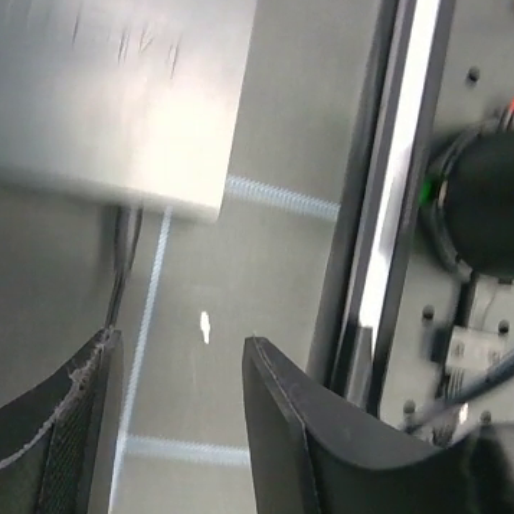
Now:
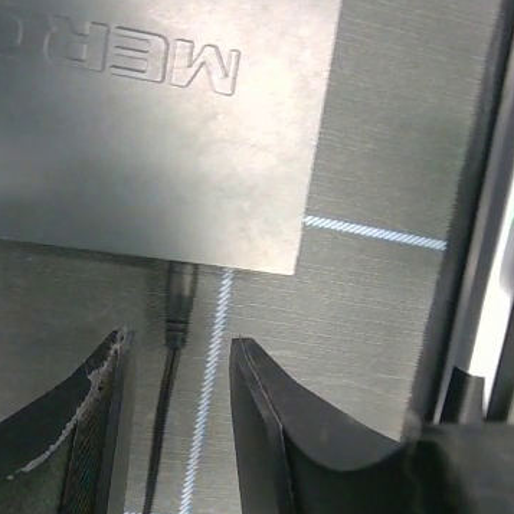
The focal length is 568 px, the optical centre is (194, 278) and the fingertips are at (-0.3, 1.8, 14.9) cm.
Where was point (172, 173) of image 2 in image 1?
[123, 127]
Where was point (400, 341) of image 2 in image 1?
[306, 287]
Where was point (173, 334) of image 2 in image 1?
[120, 270]
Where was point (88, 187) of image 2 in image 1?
[56, 134]
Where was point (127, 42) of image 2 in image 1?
[89, 22]
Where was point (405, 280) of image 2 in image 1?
[308, 234]
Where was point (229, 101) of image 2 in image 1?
[170, 74]
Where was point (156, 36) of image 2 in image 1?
[113, 19]
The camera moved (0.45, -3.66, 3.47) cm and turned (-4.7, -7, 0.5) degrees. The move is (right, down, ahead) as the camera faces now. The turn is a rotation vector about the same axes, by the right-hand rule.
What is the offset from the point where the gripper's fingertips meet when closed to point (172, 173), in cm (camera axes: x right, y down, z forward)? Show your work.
Match in image 1: (123, 127)
Lens distortion: small
With the camera's turn undone = (123, 127) rotated by (4.7, 7, -0.5) degrees = (190, 78)
Shift in y = 78 - 173 = -95 px
Pixels from centre = 78 - 278 = -200 px
Depth = (focal length * move down - pixels from centre * move ahead) / shift = (568 * (-3.66) - (-200) * 3.47) / (-95) = (-2078.88 - (-694)) / (-95) = -1384.88 / (-95) = 14.6 cm
Right of the camera = (x - centre x) * depth / focal length = (172 - 194) * 14.6 / 568 = -0.6 cm
Down from the camera = (y - centre y) * depth / focal length = (173 - 278) * 14.6 / 568 = -2.7 cm
Offset = (right, down, depth) - fingertips = (-0.6, -2.7, 14.6) - (-0.3, 1.8, 14.9) = (-0.3, -4.5, -0.3) cm
Between the fingers? no
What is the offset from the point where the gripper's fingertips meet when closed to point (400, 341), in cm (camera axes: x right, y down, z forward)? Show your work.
Match in image 1: (306, 287)
Lens distortion: small
With the camera's turn undone = (306, 287) rotated by (4.7, 7, -0.5) degrees = (380, 239)
Shift in y = 239 - 341 = -102 px
Pixels from centre = 239 - 278 = -39 px
Depth = (focal length * move down - pixels from centre * move ahead) / shift = (568 * (-3.66) - (-39) * 3.47) / (-102) = (-2078.88 - (-135.33)) / (-102) = -1943.55 / (-102) = 19.1 cm
Right of the camera = (x - centre x) * depth / focal length = (400 - 194) * 19.1 / 568 = 6.9 cm
Down from the camera = (y - centre y) * depth / focal length = (341 - 278) * 19.1 / 568 = 2.1 cm
Offset = (right, down, depth) - fingertips = (6.9, 2.1, 19.1) - (-0.3, 1.8, 14.9) = (7.2, 0.3, 4.2) cm
Between the fingers? no
